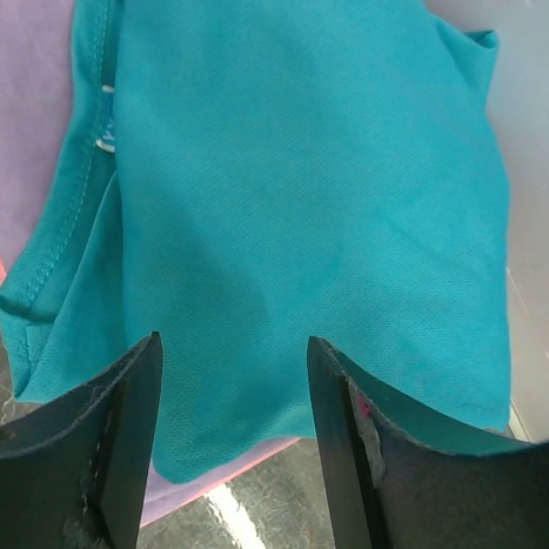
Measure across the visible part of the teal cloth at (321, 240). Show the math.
Physical size ≈ 20.7 cm
Edge pixels: (32, 240), (504, 240)
Size in the image = 504 - 32 = 472 px
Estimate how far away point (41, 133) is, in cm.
17.1
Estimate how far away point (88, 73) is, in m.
0.174
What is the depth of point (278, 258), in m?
0.178
